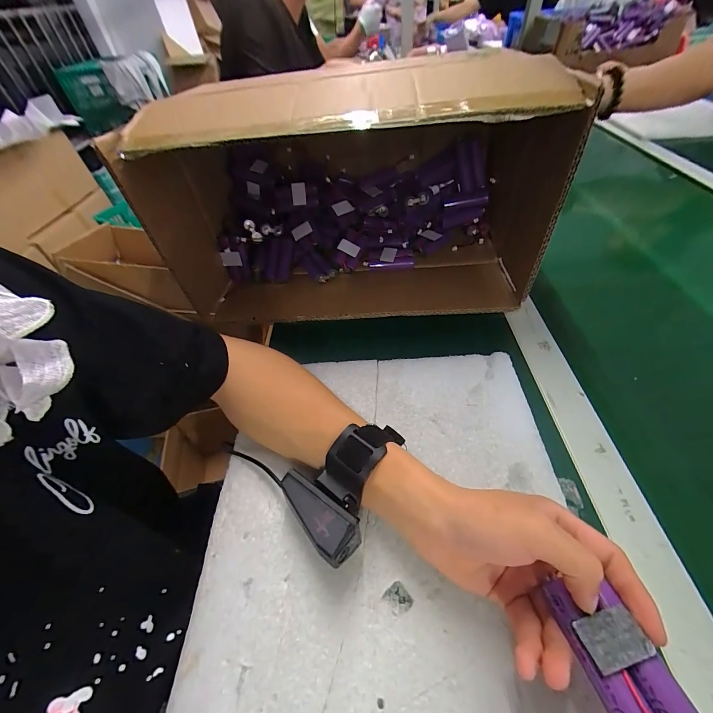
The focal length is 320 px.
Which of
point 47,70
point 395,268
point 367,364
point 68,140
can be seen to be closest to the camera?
point 367,364

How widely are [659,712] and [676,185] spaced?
39.45 inches

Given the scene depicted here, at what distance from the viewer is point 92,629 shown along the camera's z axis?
19.6cm

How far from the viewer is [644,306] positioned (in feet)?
1.997

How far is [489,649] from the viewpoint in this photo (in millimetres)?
197

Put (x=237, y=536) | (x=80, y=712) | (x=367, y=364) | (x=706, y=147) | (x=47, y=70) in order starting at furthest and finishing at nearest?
(x=47, y=70)
(x=706, y=147)
(x=367, y=364)
(x=237, y=536)
(x=80, y=712)

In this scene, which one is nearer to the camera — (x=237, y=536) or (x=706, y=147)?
(x=237, y=536)

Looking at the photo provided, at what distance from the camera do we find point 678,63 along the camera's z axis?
60.9cm

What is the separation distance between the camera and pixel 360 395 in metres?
0.325

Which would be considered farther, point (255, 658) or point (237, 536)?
point (237, 536)

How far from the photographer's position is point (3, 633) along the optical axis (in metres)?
0.152

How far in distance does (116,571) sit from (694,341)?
901mm

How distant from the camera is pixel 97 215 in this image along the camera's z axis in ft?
5.834

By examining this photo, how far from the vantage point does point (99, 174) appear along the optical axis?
1.687m

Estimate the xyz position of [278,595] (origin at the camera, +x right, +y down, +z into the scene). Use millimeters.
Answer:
(-55, 168, 222)

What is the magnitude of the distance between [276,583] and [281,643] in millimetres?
33

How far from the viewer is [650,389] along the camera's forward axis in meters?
0.648

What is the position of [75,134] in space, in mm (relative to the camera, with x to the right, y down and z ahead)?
(-1452, -1148, 1631)

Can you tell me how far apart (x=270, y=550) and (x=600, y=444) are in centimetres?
29.3

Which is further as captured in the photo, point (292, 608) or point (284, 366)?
point (284, 366)

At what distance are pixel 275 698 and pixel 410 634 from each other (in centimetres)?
8.9

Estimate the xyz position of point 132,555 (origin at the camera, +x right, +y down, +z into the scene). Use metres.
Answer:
(-0.160, 0.143, 0.226)

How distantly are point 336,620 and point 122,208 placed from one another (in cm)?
226.0
